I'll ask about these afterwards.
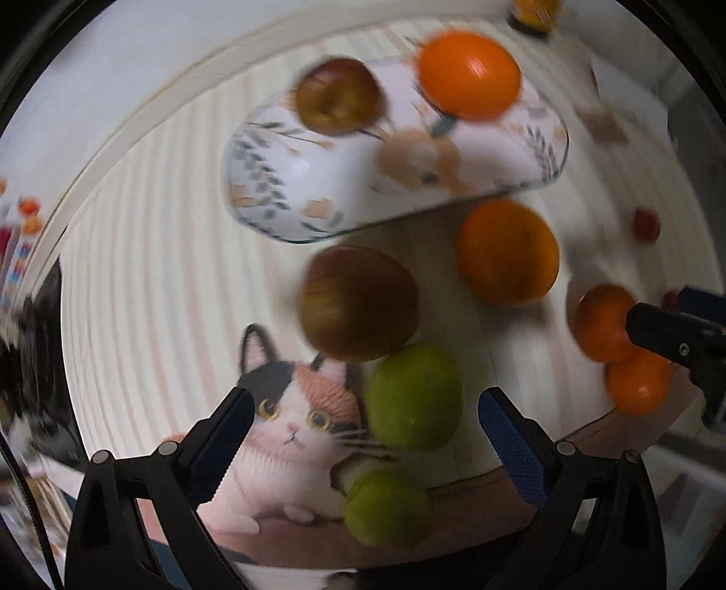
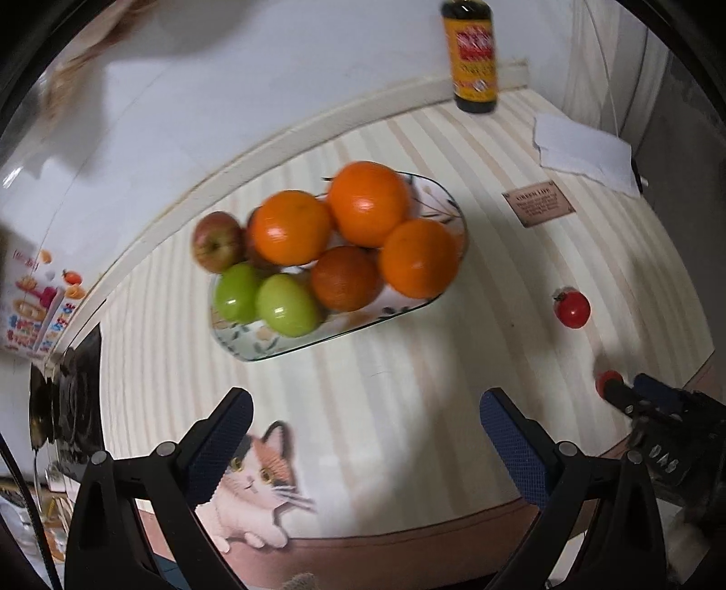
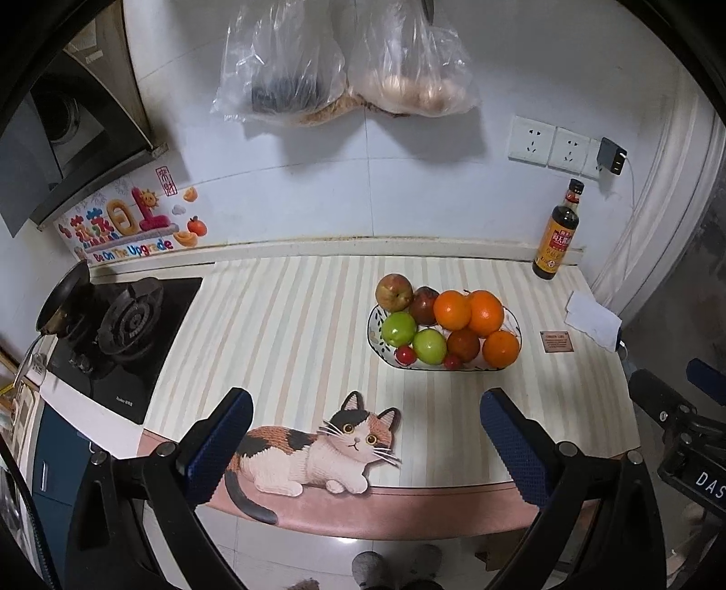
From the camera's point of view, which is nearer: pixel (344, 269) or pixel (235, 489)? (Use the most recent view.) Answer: pixel (235, 489)
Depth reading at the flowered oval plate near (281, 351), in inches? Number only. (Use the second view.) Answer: 9.3
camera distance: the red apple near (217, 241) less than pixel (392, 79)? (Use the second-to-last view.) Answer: Yes
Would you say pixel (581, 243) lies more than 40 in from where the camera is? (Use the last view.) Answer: No
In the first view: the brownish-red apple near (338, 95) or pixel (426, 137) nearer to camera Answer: brownish-red apple near (338, 95)
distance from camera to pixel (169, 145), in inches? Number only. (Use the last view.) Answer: 16.0
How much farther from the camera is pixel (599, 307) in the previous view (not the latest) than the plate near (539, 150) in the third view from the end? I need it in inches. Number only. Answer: 1.1
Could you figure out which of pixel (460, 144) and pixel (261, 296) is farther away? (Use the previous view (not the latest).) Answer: pixel (460, 144)
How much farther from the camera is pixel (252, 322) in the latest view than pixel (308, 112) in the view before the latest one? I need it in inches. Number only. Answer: 8.6
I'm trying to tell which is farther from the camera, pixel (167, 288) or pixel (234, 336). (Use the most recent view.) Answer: pixel (167, 288)
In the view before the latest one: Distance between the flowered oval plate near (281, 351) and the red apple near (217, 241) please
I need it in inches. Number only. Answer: 4.9
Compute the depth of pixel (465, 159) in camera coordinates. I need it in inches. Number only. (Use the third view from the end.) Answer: 6.8
